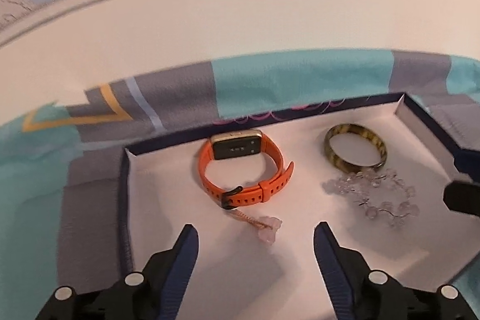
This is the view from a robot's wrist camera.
Prompt: Does the orange watch measure wider than 29mm across?
Response: Yes

Prompt: What is the distance between the camera and the white tray? Roughly is fine. Tell me briefly.
Response: Looks like 134mm.

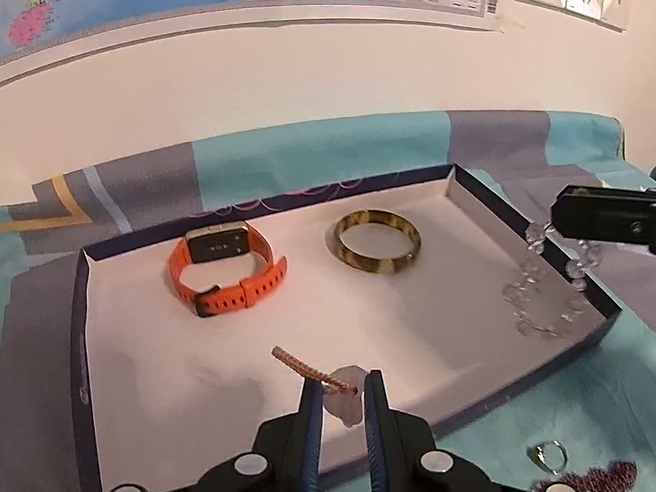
Prompt: What is the distance between the camera and the orange watch? Roughly is fine. Tell me briefly.
Response: Looks like 258mm.

